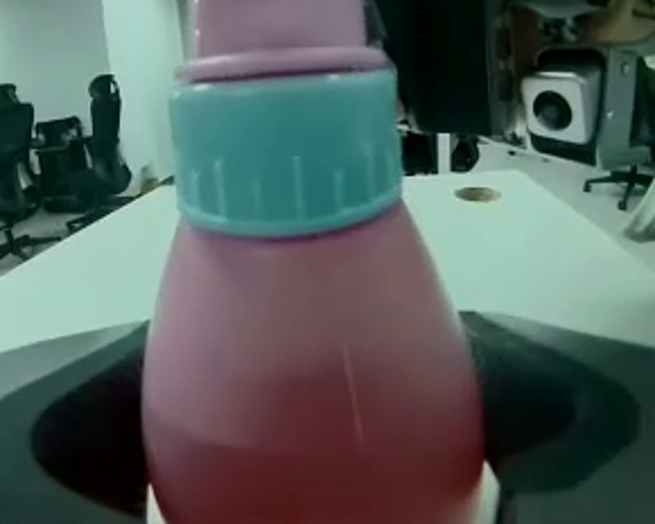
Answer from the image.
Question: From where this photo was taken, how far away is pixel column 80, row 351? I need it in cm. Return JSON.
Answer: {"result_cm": 8.5}

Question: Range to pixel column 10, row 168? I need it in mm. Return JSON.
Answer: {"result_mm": 1493}

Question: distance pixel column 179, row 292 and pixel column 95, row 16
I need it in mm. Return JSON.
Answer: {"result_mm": 3395}

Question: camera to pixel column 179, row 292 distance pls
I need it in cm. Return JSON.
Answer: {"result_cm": 8.9}

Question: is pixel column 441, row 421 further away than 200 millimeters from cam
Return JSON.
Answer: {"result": false}

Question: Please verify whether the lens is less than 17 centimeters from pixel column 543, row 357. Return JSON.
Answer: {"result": true}

